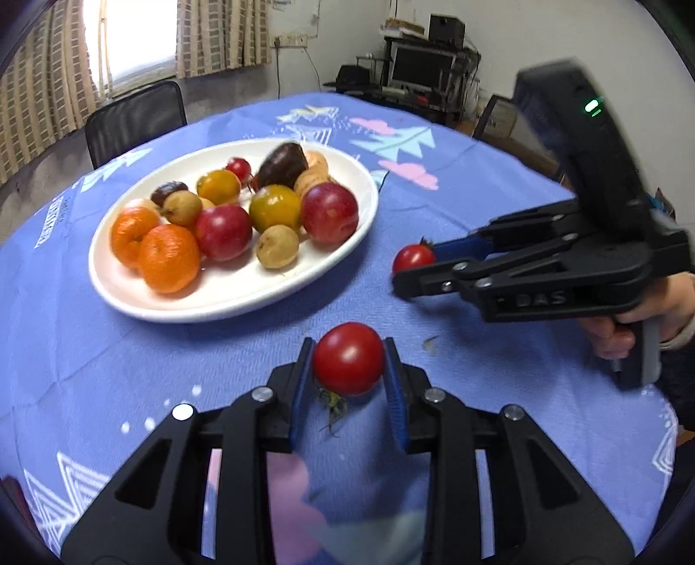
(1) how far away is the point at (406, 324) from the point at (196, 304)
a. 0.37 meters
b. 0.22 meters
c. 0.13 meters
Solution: c.
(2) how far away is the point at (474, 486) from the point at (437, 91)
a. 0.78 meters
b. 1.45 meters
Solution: b.
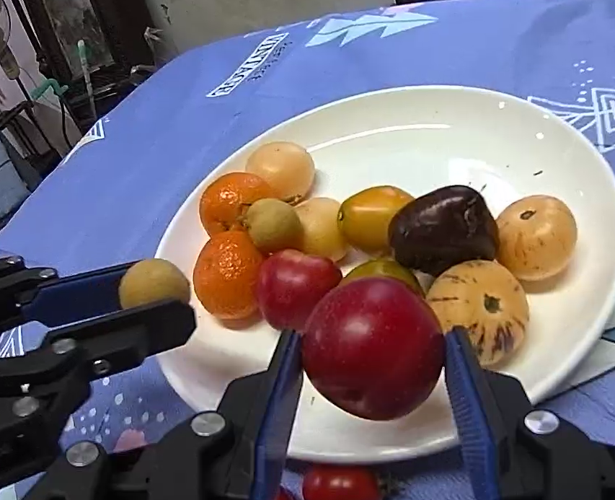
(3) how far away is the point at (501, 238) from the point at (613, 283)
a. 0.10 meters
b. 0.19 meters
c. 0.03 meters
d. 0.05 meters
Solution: d.
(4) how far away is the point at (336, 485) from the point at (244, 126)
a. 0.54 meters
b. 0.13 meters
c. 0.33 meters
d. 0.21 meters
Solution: c.
